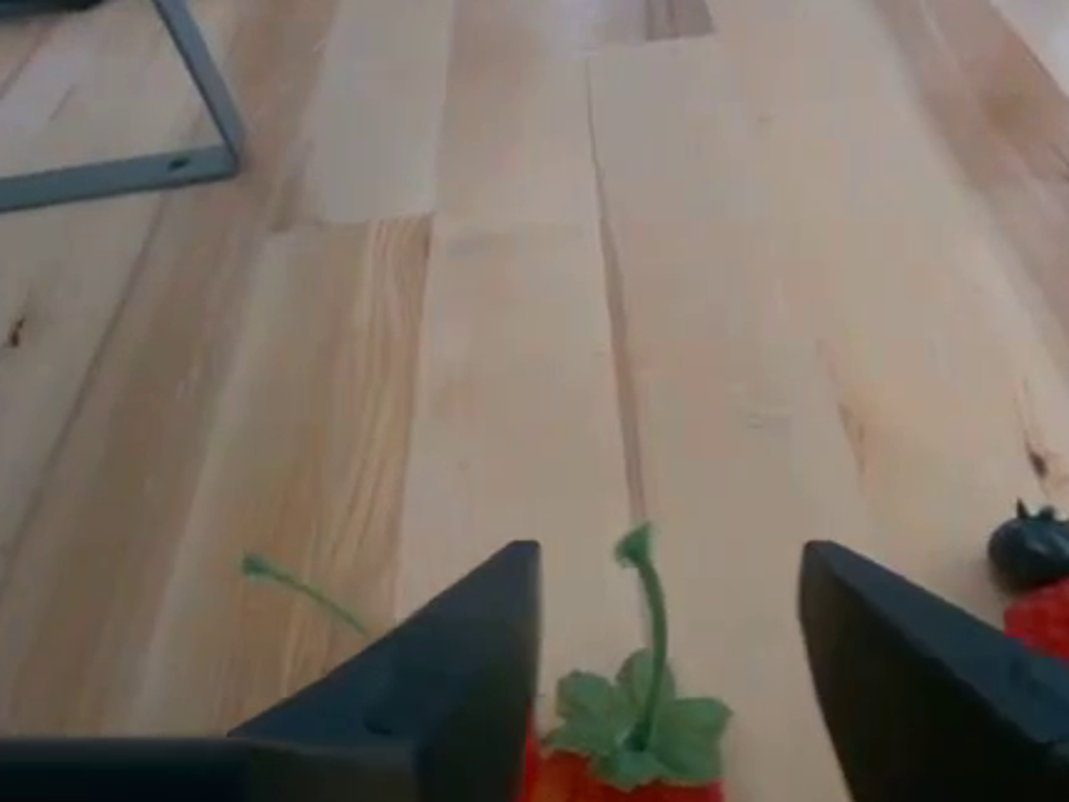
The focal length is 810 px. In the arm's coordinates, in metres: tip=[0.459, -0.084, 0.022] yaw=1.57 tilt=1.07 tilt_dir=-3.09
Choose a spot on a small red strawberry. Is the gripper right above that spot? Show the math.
Small red strawberry: pixel (619, 790)
Spot straight below the gripper: (691, 671)
Offset right in the picture ≈ -0.011 m
Offset up in the picture ≈ -0.022 m
Picture right, in the arm's axes = (cos(yaw), sin(yaw)) = (cos(1.57), sin(1.57)) = (0.001, 1.000)
Picture up, in the arm's axes = (-sin(yaw), cos(yaw)) = (-1.000, 0.001)
Move = offset right * picture right + offset up * picture up = -0.011 * (0.001, 1.000) + (-0.022) * (-1.000, 0.001) = (0.022, -0.011) m
Target = tip + move = (0.459, -0.084) + (0.022, -0.011) = (0.481, -0.095) m
Length of the move = sqrt(0.022^2 + (-0.011)^2) = 0.025 m
Lined up (within 0.02 m)? 0.025 >= 0.02, so no
